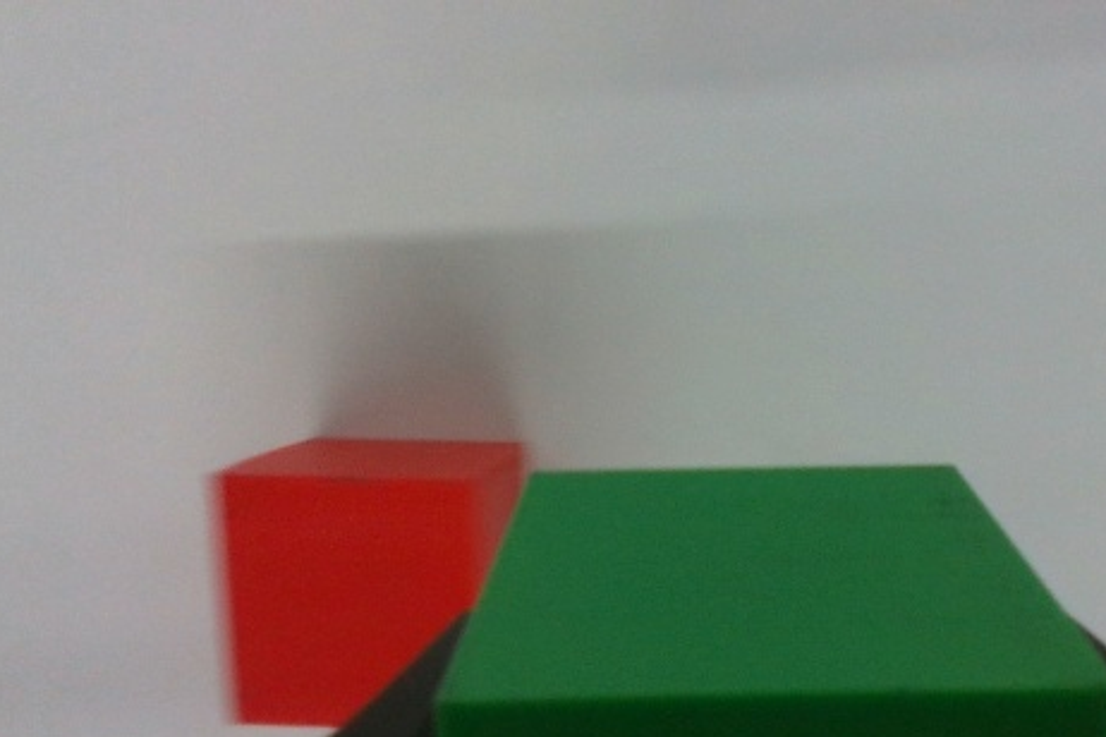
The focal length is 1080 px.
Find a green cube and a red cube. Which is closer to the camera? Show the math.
Green cube: pixel (779, 673), depth ≈ 8.5 cm
Red cube: pixel (365, 518), depth ≈ 18.7 cm
Comparison: 8.5 < 18.7
Closer to the camera: green cube
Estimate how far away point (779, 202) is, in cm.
24.4
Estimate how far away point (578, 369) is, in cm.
24.7
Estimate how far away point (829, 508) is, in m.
0.13
